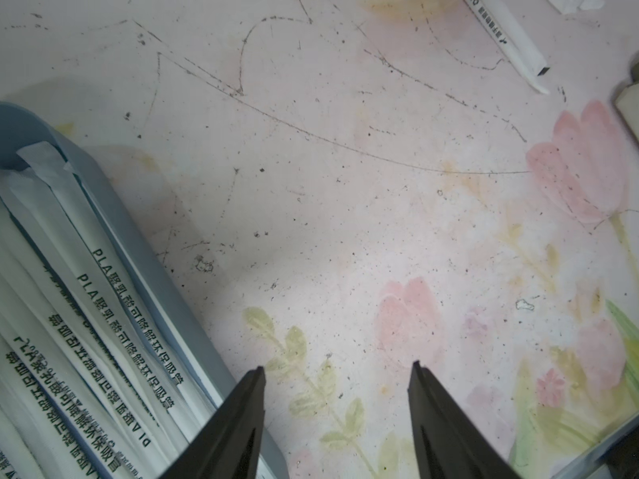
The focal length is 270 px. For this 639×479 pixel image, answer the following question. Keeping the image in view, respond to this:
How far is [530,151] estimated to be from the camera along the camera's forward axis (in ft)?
0.667

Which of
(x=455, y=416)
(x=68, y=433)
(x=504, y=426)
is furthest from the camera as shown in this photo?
(x=504, y=426)

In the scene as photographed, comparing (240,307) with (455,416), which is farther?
(240,307)

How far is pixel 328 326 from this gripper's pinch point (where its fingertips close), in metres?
0.093

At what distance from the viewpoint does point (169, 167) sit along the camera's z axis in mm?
180

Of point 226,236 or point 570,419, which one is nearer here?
point 226,236

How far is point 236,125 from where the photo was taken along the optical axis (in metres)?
0.184

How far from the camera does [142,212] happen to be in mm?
179

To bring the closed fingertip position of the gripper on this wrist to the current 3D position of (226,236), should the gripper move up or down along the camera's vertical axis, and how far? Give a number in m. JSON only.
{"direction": "up", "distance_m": 0.051}

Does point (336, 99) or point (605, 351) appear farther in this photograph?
point (605, 351)

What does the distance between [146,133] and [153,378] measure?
14.3cm

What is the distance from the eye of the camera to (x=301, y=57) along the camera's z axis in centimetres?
18.8

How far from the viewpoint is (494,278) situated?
0.201m

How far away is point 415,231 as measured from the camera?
7.67 inches

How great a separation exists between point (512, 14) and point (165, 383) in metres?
0.356

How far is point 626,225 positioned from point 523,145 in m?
0.117

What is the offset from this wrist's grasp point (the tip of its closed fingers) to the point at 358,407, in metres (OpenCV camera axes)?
(0.021, 0.063, 0.095)

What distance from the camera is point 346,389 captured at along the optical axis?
7.48 inches

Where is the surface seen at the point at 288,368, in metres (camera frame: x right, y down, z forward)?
(-0.020, 0.082, 0.186)

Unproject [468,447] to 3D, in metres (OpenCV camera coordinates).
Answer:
(0.035, 0.046, 0.061)

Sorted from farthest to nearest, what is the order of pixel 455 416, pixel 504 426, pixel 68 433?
pixel 504 426 → pixel 68 433 → pixel 455 416

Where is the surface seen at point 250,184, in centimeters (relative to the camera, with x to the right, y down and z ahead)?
(-4.6, -3.5, 18.5)

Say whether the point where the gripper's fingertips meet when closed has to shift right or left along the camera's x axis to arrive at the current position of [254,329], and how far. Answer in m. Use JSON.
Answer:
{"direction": "left", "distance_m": 0.050}

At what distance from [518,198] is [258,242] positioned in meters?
0.204

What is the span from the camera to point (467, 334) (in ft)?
0.653

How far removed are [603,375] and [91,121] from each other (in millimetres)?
422

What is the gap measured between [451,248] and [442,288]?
0.095 ft
